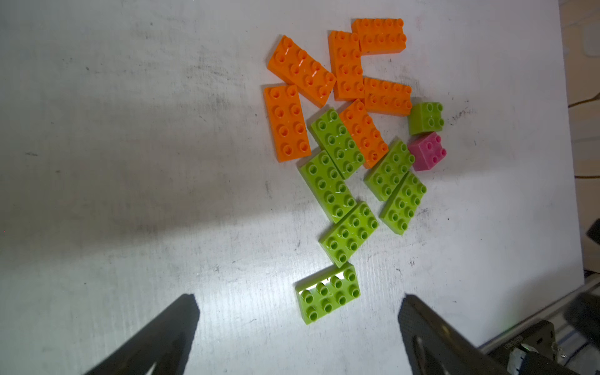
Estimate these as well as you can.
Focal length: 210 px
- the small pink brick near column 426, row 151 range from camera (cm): 23.5
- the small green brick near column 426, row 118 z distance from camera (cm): 23.6
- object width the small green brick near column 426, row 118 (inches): 1.4
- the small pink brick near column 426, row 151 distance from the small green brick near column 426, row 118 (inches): 1.4
